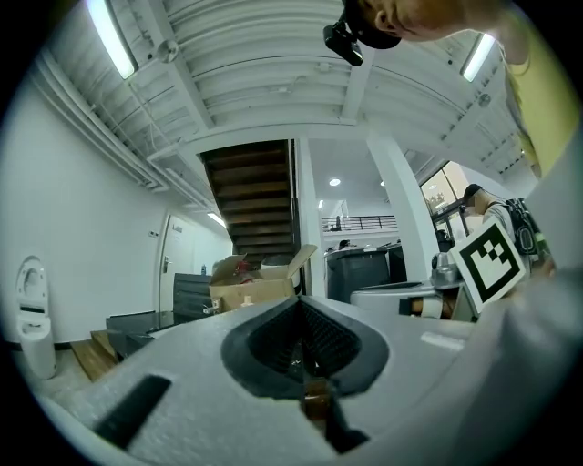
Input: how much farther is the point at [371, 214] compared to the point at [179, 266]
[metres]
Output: 4.51
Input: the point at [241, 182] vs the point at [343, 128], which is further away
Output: point at [241, 182]
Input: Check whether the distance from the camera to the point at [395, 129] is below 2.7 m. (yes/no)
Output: yes
